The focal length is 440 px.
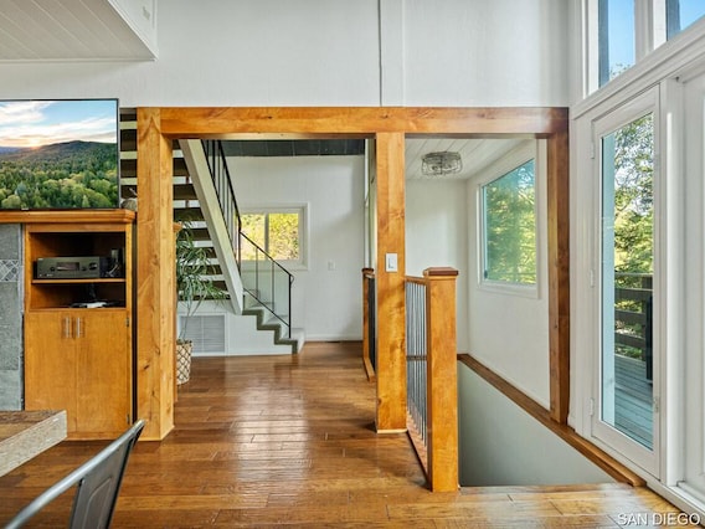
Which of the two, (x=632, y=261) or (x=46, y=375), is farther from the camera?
(x=46, y=375)

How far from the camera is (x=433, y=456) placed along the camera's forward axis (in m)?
2.19

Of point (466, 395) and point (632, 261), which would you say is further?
point (466, 395)

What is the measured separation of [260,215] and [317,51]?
163 inches

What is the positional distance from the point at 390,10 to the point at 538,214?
2024 mm

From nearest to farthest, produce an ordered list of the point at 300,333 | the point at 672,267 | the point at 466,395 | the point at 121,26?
the point at 672,267
the point at 121,26
the point at 466,395
the point at 300,333

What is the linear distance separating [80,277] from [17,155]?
0.86 metres

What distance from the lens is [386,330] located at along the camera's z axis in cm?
293

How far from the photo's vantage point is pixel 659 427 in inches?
83.2

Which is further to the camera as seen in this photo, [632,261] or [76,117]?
[76,117]

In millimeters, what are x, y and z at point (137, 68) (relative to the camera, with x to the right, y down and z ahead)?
(-1408, -1277, 2882)

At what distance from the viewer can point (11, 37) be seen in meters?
2.63

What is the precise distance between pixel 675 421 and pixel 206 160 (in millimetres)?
4101

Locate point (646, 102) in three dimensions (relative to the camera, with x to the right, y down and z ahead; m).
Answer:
(1.45, -0.80, 2.20)

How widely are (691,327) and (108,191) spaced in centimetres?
328

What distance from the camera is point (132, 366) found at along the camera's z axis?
2.87 meters

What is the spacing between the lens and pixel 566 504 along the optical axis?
2.09m

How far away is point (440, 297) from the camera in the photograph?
2.22 m

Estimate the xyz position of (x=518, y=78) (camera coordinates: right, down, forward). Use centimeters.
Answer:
(109, -122, 294)

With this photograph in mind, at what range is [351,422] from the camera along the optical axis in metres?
3.13

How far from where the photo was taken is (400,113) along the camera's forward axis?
2.92 m

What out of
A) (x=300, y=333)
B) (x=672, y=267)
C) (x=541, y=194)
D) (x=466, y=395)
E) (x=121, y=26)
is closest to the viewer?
(x=672, y=267)

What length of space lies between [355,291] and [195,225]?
2712mm
